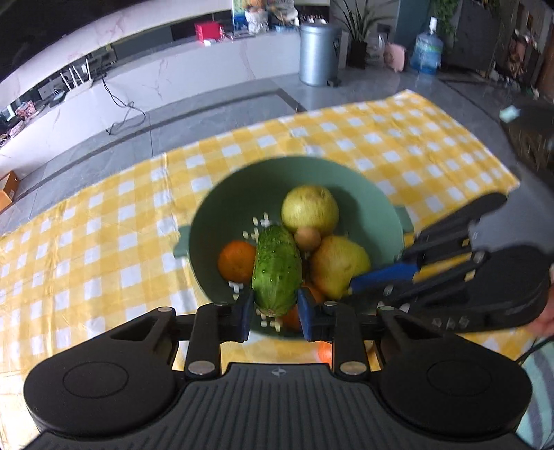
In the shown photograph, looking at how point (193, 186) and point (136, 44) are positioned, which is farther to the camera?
point (136, 44)

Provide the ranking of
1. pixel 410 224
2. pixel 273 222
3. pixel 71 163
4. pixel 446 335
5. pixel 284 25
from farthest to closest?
pixel 284 25, pixel 71 163, pixel 273 222, pixel 410 224, pixel 446 335

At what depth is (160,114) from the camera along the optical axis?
48.71 inches

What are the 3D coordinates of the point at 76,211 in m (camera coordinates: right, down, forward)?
(-0.344, -0.034, 0.340)

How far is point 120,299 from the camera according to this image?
26.0 centimetres

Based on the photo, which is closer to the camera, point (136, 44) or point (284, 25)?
point (136, 44)

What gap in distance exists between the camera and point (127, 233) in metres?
0.314

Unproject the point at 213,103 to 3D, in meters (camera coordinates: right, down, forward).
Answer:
(-0.353, -0.704, 1.268)

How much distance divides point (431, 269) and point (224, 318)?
0.270m

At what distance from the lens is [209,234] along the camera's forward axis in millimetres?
240

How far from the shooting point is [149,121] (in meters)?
1.207

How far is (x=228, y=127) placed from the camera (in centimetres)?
112.9

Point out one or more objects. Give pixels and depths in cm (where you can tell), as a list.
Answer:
- green colander bowl (304, 173): 28.3 cm
- wet cucumber (277, 271)
- metal bin (316, 51): 119.5 cm

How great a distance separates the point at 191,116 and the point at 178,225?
111.1 cm

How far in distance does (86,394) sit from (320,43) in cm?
157.4

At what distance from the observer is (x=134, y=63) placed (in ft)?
3.570

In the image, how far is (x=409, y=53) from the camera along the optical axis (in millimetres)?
1765

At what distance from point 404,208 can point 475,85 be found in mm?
2934
